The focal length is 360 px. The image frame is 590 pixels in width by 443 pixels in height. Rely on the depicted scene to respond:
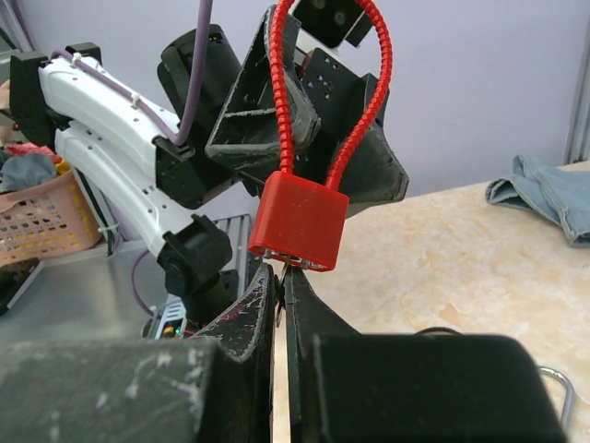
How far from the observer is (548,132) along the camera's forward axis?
0.76 m

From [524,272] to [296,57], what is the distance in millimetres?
445

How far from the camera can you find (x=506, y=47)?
0.67m

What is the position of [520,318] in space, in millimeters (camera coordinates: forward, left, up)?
(427, -270, -113)

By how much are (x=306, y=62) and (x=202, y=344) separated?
0.23m

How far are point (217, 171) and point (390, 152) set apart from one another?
0.636 ft

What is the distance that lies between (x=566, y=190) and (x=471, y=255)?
19.5cm

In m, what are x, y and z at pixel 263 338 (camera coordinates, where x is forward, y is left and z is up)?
(0.076, 0.007, -0.024)

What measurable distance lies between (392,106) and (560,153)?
15.86 inches

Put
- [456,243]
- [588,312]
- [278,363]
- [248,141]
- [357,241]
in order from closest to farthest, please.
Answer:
[278,363] < [248,141] < [588,312] < [456,243] < [357,241]

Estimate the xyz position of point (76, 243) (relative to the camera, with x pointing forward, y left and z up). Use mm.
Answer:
(774, 471, -40)

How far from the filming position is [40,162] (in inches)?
27.49

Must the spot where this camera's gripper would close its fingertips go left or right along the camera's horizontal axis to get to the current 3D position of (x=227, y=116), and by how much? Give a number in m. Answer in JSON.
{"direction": "left", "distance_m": 0.034}

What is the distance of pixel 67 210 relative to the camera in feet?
2.41

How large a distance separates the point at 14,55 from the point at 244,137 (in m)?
0.35

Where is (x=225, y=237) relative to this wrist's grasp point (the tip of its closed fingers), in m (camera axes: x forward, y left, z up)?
(0.326, 0.087, 0.003)

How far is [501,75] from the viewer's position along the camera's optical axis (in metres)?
0.70

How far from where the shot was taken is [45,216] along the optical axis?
73.1 centimetres

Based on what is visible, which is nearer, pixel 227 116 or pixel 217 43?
pixel 227 116

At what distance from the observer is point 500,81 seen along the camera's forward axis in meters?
0.70

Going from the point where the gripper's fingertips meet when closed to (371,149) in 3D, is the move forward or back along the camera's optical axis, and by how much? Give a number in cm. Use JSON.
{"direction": "forward", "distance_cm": 5.0}

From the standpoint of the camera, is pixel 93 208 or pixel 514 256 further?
pixel 93 208

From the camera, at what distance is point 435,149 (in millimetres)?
761

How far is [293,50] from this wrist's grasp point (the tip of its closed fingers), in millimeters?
127

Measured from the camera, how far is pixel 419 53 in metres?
0.67

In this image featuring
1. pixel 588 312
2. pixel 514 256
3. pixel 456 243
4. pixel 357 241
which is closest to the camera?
pixel 588 312
